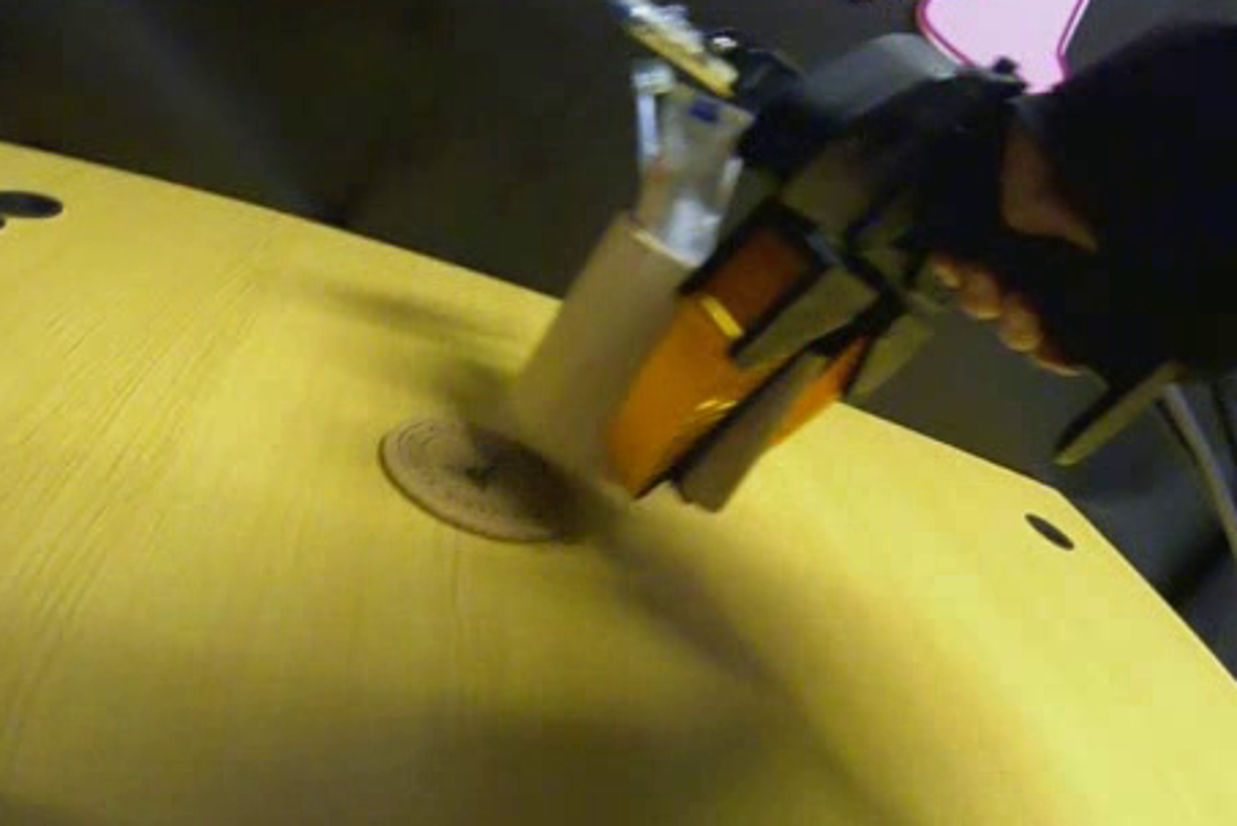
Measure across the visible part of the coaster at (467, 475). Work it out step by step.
True size ≈ 8.8 cm
Opposite edges: (383, 448), (574, 515)
Size in the image = sqrt((574 - 383)^2 + (515 - 448)^2) = 202 px
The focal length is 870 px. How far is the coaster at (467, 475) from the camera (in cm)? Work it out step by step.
Distance from the camera = focal length * true size / size in the image = 870 * 8.8 / 202 = 37.9 cm
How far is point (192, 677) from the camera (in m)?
0.22
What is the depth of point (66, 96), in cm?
50.6
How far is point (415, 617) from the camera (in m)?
0.28
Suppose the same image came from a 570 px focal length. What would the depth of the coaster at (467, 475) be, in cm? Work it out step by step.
Distance from the camera = focal length * true size / size in the image = 570 * 8.8 / 202 = 24.8 cm
